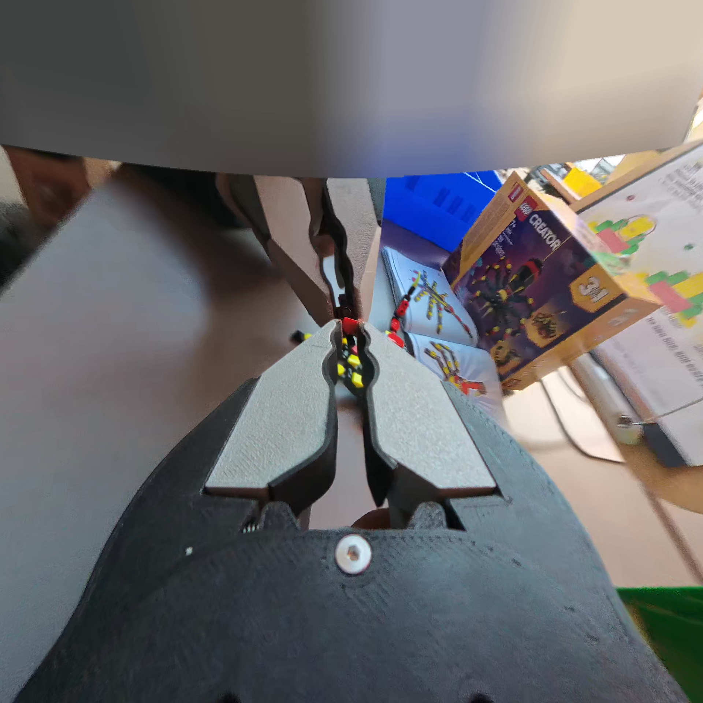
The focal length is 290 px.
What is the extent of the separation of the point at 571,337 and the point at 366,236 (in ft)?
0.67

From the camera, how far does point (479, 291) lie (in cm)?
34.9

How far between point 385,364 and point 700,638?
34.4 cm

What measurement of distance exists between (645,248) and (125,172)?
50.8 cm

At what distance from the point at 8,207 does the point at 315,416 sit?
151.4 cm

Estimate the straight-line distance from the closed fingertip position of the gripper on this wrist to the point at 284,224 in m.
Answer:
0.06

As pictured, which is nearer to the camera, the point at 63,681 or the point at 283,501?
the point at 63,681

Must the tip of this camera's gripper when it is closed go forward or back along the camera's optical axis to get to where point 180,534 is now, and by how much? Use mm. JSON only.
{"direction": "back", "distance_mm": 97}

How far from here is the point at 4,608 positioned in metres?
0.11

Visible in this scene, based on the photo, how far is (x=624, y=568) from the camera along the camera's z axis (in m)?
0.26

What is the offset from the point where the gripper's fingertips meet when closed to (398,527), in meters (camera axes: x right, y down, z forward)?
(0.028, 0.116, 0.018)

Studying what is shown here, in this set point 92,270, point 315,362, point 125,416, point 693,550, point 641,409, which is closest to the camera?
point 315,362

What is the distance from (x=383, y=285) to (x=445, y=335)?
0.09m

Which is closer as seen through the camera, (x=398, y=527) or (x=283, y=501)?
(x=283, y=501)

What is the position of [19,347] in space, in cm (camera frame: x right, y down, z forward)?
(-17.2, -0.2, 15.3)

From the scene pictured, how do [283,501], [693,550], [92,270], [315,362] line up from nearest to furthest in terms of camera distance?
[283,501] < [315,362] < [92,270] < [693,550]

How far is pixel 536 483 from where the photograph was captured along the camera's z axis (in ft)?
0.21

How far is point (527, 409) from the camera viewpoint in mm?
325

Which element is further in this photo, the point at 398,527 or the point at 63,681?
the point at 398,527

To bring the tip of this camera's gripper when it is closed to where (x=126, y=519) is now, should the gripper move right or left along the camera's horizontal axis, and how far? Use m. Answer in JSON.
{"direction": "left", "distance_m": 0.044}

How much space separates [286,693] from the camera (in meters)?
0.04

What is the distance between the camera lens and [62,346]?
162 mm

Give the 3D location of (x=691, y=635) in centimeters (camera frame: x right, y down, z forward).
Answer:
(24.7, 20.6, 21.4)

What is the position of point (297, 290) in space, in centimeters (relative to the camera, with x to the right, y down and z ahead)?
(-2.9, -3.3, 15.8)

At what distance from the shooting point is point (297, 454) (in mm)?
71

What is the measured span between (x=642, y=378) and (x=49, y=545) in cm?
41.7

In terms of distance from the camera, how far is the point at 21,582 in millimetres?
111
